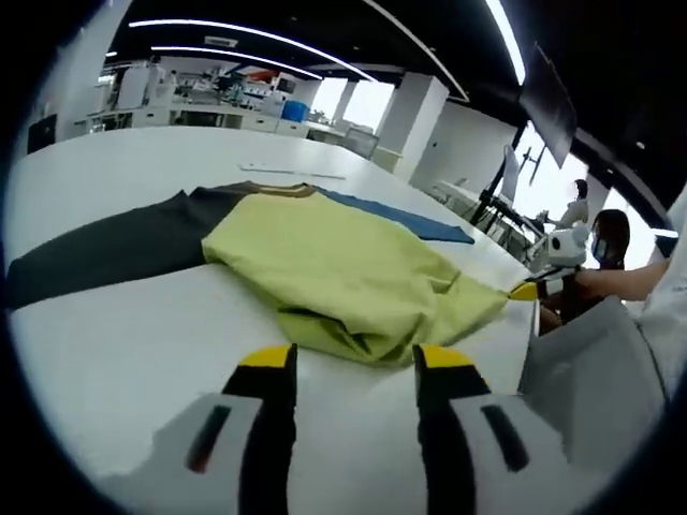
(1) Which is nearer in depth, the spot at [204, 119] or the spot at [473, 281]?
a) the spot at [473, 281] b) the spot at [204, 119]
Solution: a
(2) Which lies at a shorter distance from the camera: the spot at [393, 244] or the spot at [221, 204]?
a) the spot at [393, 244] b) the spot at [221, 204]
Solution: b
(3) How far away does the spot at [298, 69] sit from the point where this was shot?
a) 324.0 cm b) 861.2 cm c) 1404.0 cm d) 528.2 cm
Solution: d
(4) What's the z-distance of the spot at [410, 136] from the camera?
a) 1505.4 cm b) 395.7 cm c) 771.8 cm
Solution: b
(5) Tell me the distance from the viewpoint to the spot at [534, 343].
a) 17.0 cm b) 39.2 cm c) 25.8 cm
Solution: c
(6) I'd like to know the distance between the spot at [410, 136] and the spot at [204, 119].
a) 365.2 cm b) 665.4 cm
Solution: a
